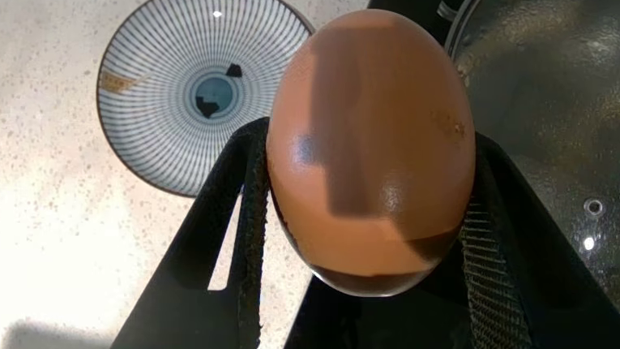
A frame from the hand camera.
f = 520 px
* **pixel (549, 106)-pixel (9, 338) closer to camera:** pixel (549, 106)
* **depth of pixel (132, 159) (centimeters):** 41.2
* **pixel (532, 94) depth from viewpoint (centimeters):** 31.3
